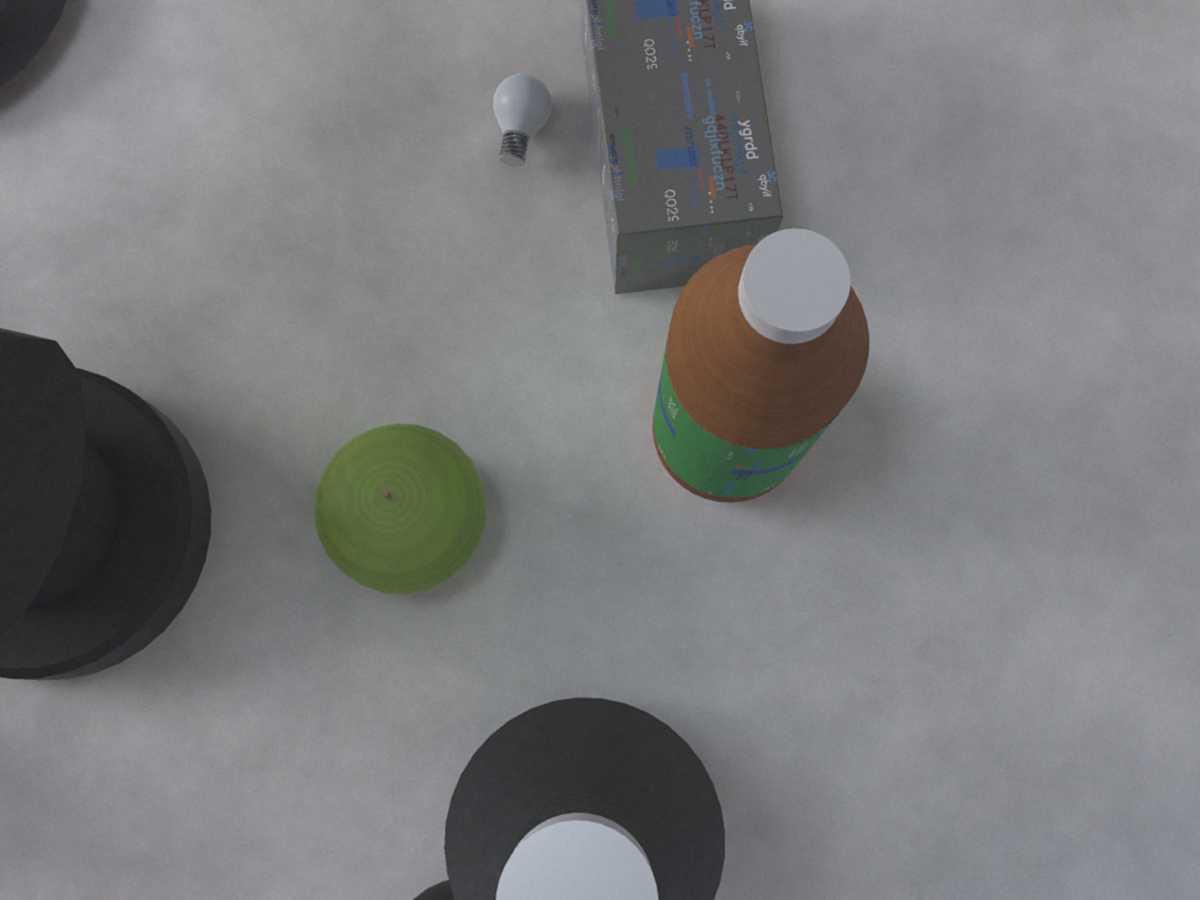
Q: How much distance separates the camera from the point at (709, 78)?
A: ~517 mm
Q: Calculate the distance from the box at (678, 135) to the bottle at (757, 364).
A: ~152 mm
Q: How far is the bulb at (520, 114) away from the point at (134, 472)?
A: ~221 mm
